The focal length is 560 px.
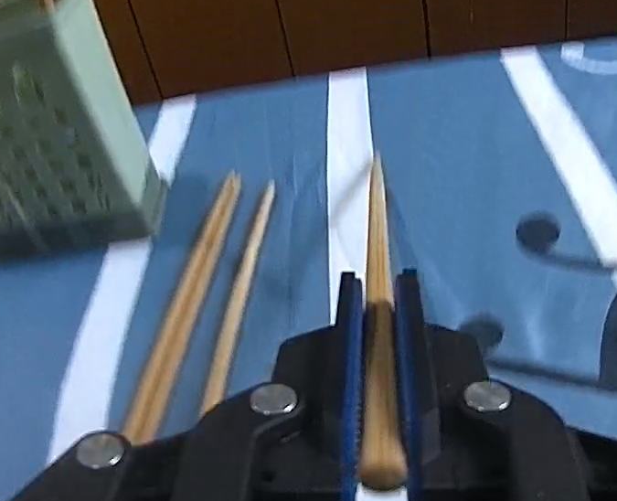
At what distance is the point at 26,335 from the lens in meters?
0.286

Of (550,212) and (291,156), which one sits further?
(291,156)

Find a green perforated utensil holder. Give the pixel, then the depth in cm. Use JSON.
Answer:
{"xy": [34, 142], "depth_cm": 27.0}

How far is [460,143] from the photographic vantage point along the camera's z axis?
32.8 centimetres

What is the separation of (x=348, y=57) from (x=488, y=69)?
1.156 metres

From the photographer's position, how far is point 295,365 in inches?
3.78

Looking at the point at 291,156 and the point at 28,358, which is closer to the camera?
the point at 28,358

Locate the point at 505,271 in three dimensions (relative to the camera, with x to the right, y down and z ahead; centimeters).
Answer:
(9.2, 1.1, 25.4)

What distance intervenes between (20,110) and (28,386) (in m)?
0.139

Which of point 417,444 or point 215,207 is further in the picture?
point 215,207

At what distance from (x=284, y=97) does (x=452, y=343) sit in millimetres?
339

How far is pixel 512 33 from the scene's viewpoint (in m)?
1.422

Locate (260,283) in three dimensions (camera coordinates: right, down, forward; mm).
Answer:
(-24, 17, 281)

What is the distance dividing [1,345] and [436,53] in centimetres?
143.1

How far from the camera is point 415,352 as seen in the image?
9.1 cm

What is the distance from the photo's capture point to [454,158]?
1.049 feet

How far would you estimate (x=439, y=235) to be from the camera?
279 mm

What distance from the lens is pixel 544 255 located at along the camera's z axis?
25.4 cm
